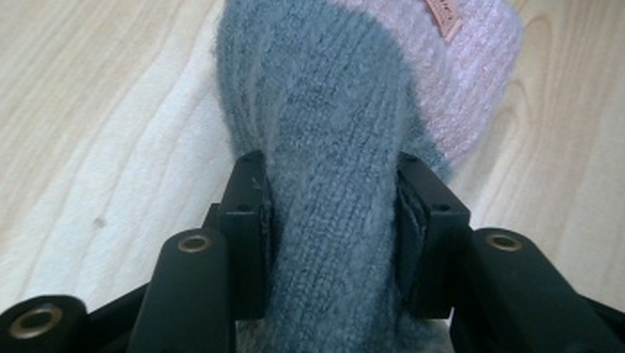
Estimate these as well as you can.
Is point <159, 2> nearer the camera than point <504, 11>, or is it the reverse? Point <504, 11>.
From point <452, 123>, how far is point <484, 303>? 0.048 metres.
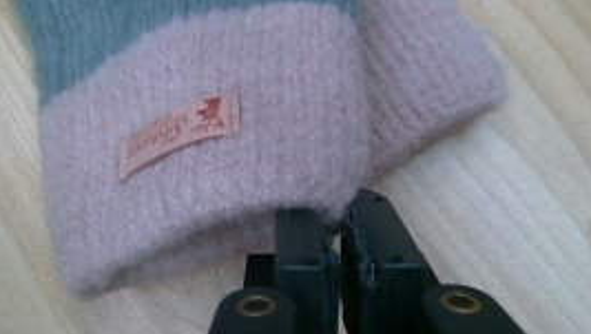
From point <56, 206>, how far is point <585, 295>? 0.148 metres.
